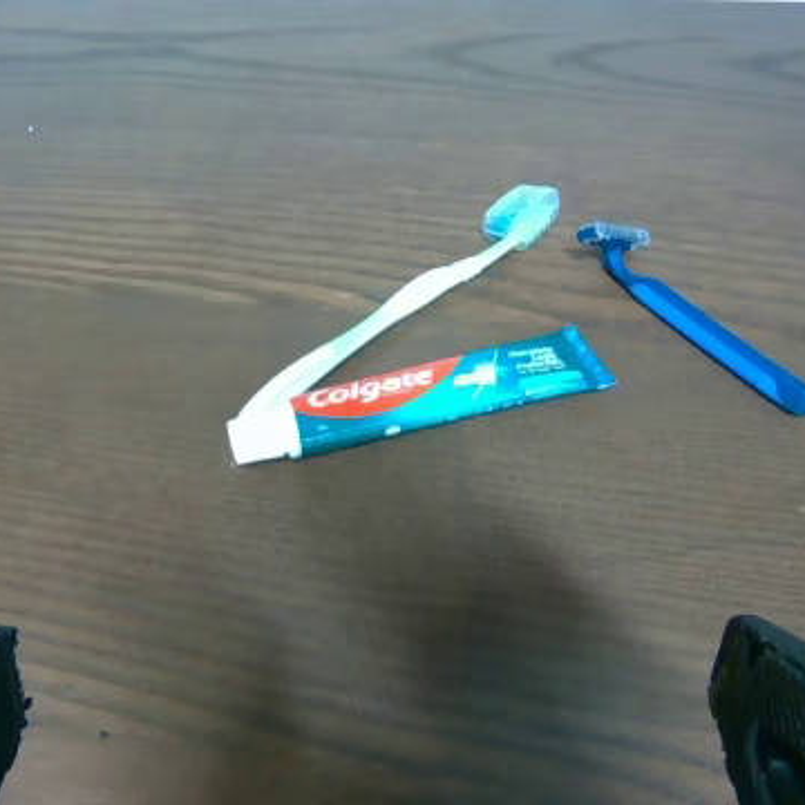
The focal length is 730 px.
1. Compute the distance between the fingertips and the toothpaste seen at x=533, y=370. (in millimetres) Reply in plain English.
approx 198 mm
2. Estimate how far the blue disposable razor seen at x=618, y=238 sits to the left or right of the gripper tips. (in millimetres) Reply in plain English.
It comes to 119 mm to the right.
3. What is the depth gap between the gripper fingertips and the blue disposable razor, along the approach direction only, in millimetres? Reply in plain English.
Approximately 253 mm.
